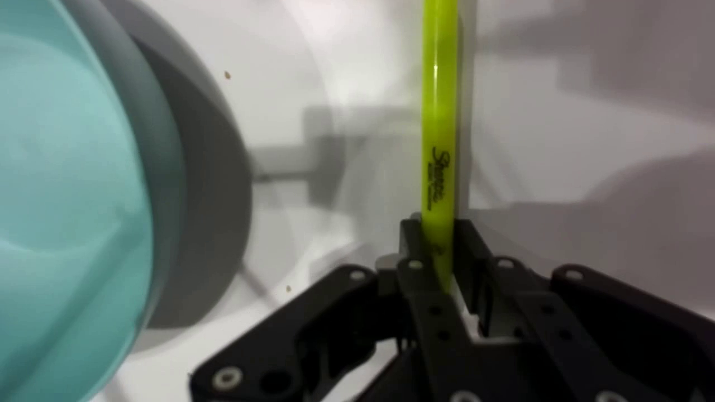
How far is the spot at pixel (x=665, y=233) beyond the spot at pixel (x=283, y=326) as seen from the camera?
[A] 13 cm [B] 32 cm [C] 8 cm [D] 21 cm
C
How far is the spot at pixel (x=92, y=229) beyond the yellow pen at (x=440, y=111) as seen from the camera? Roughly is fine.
3 cm.
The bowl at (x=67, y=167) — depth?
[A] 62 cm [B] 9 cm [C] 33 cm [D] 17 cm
D
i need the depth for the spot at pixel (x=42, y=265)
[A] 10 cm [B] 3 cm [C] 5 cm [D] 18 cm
D
